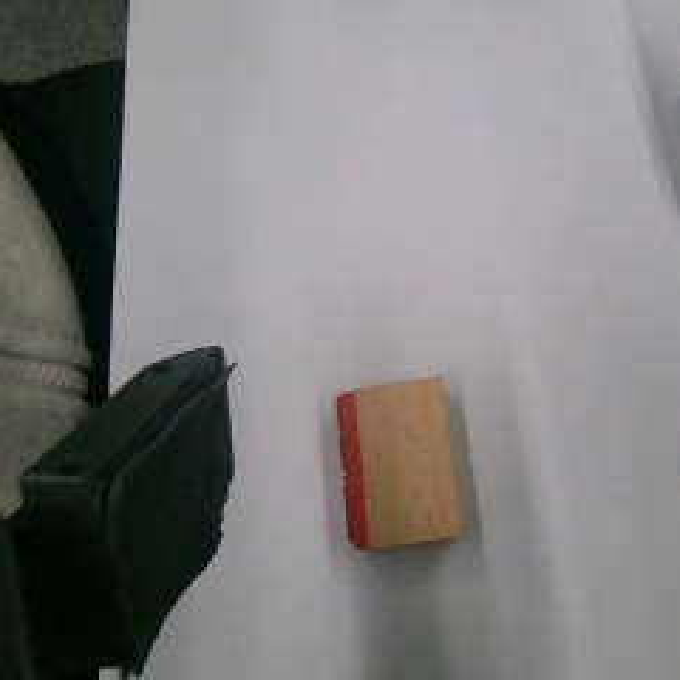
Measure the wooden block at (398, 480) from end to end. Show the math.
Actual span ≈ 3.3 cm
Edge pixels: (385, 387), (407, 542)
Apparent span = √((407 - 385)² + (542 - 387)²) = 157 px
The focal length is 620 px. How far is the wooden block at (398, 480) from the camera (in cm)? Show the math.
Depth = focal length × actual span / apparent span = 620 × 3.3 / 157 = 13.0 cm
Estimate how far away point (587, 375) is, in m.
0.15
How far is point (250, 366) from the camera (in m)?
0.16
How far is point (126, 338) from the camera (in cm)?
16.6
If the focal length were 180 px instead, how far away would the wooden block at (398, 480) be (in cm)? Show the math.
Depth = focal length × actual span / apparent span = 180 × 3.3 / 157 = 3.8 cm
